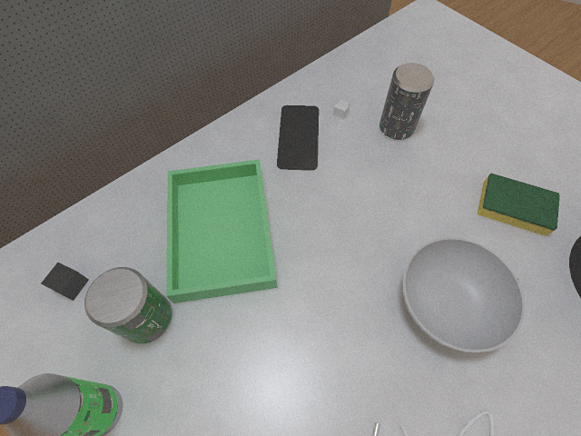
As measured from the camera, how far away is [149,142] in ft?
2.57

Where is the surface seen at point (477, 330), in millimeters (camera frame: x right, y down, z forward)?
(256, 154, 514)

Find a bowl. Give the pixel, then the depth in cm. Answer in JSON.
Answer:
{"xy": [463, 295], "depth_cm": 54.4}

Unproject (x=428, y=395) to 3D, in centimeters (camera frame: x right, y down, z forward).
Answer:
(17.9, 23.0, 48.6)

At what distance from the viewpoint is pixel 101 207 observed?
2.070 feet

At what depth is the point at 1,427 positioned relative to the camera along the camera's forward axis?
4.229ft

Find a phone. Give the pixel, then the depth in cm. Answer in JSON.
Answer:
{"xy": [298, 138], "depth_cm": 68.5}

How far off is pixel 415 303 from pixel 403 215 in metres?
0.15

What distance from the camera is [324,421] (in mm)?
474

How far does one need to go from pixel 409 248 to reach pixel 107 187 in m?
0.52

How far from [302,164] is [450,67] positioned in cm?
40.2

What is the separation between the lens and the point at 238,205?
625mm

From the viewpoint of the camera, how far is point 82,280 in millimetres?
555

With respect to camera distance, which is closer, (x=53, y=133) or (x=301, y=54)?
(x=53, y=133)

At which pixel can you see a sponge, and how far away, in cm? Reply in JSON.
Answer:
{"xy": [519, 204], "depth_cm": 58.9}

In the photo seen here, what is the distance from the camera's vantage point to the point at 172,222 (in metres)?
0.58

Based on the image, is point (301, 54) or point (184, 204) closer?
point (184, 204)

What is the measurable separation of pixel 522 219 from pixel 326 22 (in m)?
0.63

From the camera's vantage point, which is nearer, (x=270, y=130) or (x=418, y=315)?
(x=418, y=315)

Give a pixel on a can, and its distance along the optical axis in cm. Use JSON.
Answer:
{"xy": [406, 100], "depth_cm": 60.3}

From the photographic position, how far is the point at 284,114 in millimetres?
714
